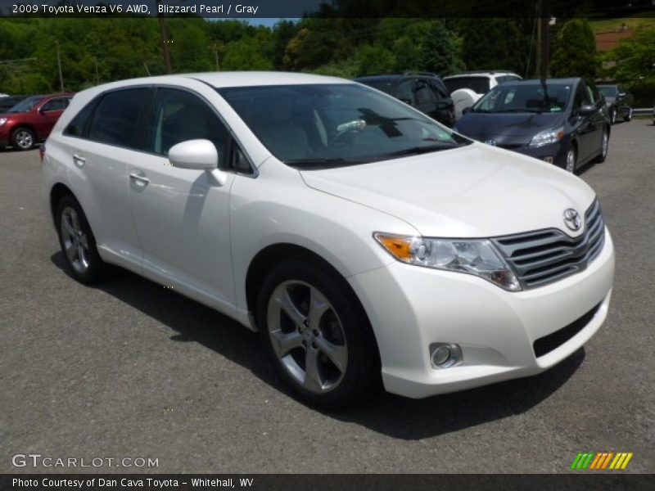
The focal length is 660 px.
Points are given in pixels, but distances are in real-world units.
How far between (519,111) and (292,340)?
7.27m

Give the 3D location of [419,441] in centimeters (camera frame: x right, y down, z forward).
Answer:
(42, 90, 304)

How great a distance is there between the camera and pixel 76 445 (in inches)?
122

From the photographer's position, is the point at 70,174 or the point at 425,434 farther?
the point at 70,174

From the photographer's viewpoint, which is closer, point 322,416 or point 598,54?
point 322,416

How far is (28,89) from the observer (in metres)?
77.8

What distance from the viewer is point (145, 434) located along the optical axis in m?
3.17

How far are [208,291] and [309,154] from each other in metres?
1.00

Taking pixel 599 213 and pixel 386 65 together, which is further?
pixel 386 65

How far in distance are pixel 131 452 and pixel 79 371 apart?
104 centimetres

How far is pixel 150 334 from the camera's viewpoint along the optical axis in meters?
4.39

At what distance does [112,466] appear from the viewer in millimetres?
2945

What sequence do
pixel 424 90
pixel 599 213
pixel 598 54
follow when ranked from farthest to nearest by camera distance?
pixel 598 54 → pixel 424 90 → pixel 599 213

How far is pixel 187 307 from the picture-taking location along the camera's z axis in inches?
192

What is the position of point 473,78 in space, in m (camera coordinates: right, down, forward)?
(3.88, -4.45, 17.55)

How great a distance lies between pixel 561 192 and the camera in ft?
11.4

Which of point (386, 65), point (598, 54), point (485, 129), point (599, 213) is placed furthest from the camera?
point (386, 65)

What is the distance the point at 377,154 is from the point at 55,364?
7.57 feet

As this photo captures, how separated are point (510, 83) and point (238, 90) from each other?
7.35 metres

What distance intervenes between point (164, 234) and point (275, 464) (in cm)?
177

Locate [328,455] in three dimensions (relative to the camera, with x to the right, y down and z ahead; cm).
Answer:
(1, 94, 294)

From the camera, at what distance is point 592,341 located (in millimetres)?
4000

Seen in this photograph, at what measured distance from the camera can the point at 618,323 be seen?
13.9 feet
